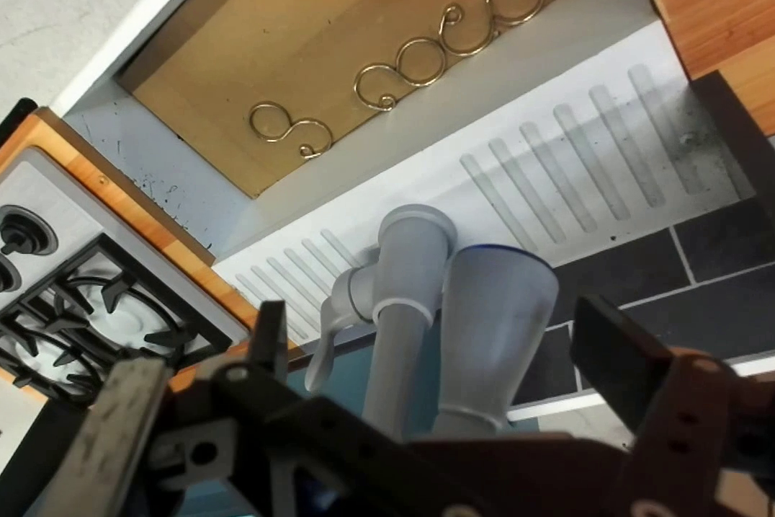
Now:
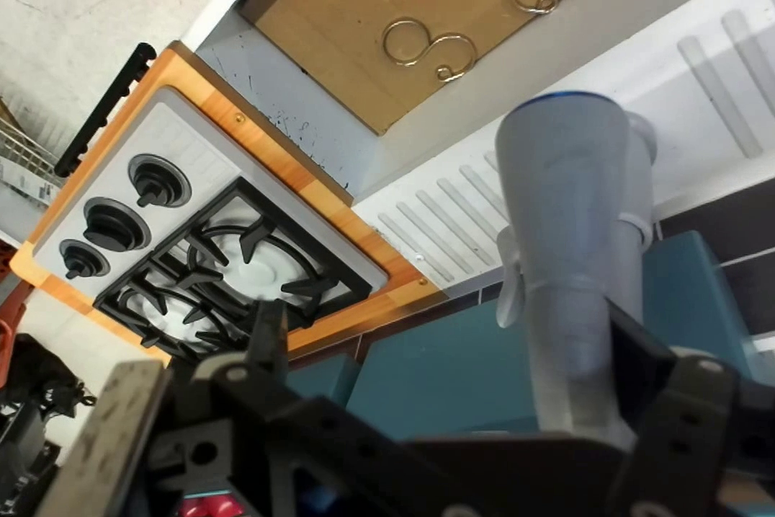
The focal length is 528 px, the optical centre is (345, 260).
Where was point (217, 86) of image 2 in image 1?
[82, 151]
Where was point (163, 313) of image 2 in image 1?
[33, 354]
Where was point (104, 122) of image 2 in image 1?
out of view
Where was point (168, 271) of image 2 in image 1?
[37, 315]
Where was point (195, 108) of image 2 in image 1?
[60, 168]
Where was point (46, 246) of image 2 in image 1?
out of view
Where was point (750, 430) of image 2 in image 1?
on the gripper
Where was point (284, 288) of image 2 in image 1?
[147, 338]
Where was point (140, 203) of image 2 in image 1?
[4, 251]
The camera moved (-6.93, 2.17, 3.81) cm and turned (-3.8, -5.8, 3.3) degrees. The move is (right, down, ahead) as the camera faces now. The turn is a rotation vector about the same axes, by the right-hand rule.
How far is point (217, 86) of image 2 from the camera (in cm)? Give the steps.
In image 1: (82, 151)
Lens distortion: small
Corrected for the turn = (82, 151) rotated by (3.8, 5.8, -3.3) degrees = (136, 133)
Disparity in x = 136 − 217 = -81 px
Pixels from centre = 136 − 345 = -209 px
Depth = (focal length × move right − pixels from centre × move ahead) ÷ disparity = (528 × (-6.93) − (-209) × 3.81) ÷ (-81) = (-3659.04 − (-796.29)) ÷ (-81) = -2862.75 ÷ (-81) = 35.3 cm
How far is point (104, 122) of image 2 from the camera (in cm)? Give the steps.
In image 1: out of view, so can't triangulate
Depth by eye ≈ 48.6 cm
